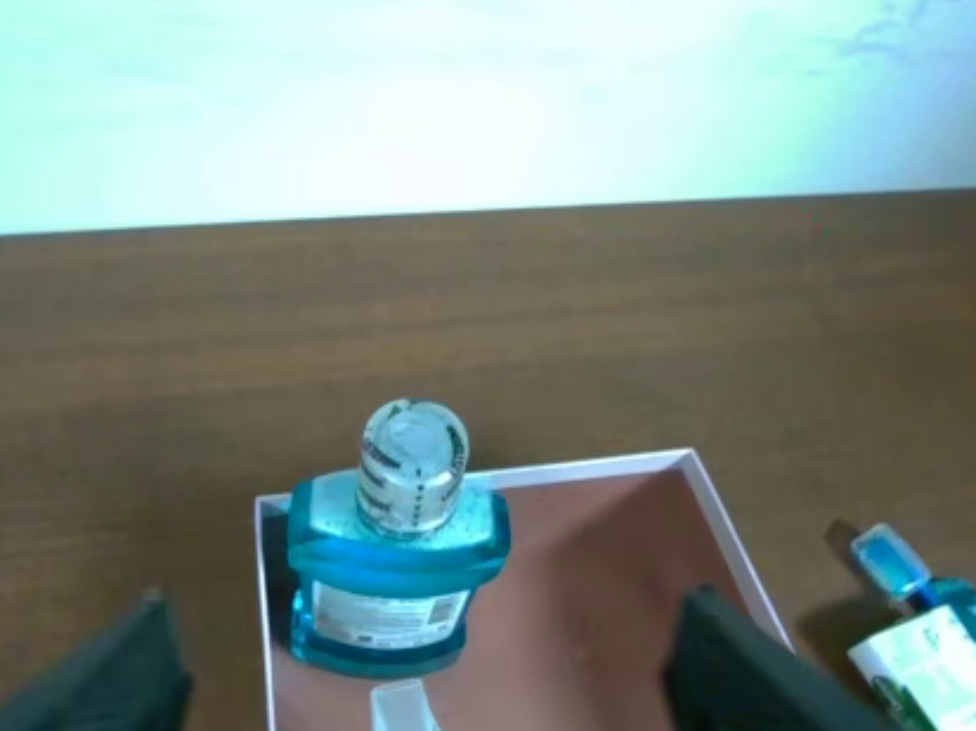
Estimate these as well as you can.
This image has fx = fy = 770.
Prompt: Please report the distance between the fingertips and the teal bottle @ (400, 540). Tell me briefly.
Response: roughly 15.9 cm

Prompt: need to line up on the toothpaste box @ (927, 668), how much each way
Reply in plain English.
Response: 23.3 cm to the right and 21.4 cm down in the gripper frame.

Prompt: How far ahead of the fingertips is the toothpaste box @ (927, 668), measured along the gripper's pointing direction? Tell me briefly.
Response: The toothpaste box @ (927, 668): 18.6 cm.

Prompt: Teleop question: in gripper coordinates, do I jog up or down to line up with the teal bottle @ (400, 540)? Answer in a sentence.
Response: To aim directly at the teal bottle @ (400, 540), the end effector must shift, in its own frame, down.

